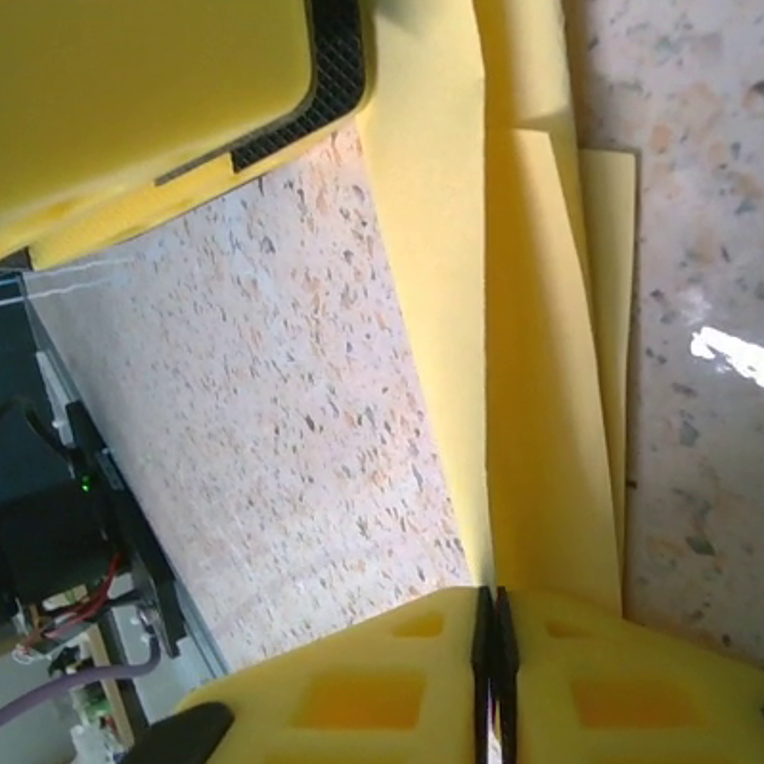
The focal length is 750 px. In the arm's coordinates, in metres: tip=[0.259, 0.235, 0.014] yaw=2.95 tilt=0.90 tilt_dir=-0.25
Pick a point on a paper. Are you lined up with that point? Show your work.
Paper: at (609, 173)
Where the gripper would land if lowered straight down: (548, 594)
Offset right in the image ≈ 0.007 m
Offset up in the image ≈ 0.056 m
Image right, in the arm's axes = (cos(yaw), sin(yaw)) = (cos(2.95), sin(2.95)) = (-0.982, 0.190)
Image up, in the arm's axes = (-sin(yaw), cos(yaw)) = (-0.190, -0.982)
Move = offset right * image right + offset up * image up = 0.007 * (-0.982, 0.190) + 0.056 * (-0.190, -0.982) = (-0.018, -0.054) m
Goal = tip + move = (0.259, 0.235) + (-0.018, -0.054) = (0.241, 0.181) m
Length of the move = sqrt((-0.018)^2 + (-0.054)^2) = 0.057 m
Lined up (within 0.02 m)? 0.057 >= 0.02, so no
